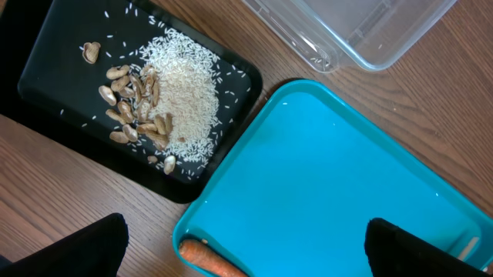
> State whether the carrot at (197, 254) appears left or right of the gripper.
left
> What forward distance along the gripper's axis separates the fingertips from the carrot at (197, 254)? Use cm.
approximately 15.8 cm
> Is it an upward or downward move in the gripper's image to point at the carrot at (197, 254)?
down
